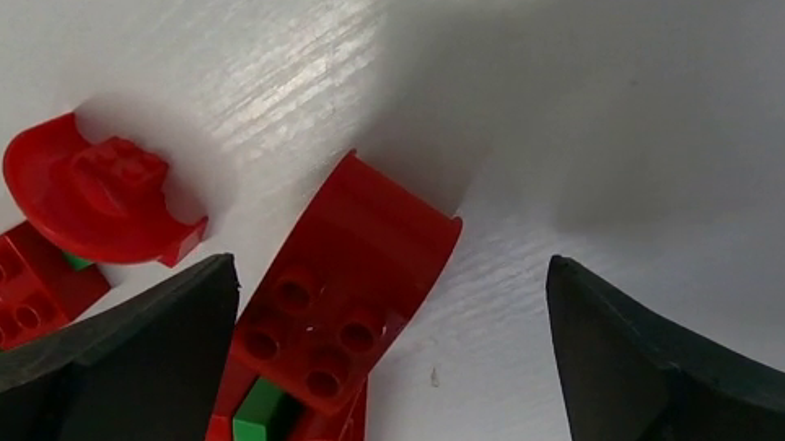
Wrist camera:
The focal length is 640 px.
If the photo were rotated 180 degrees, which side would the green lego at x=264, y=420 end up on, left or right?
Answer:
right
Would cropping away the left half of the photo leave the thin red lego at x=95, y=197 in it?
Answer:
no
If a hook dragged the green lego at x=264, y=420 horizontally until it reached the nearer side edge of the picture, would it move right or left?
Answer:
left
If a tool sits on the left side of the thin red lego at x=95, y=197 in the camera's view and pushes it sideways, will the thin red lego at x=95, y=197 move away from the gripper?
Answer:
no
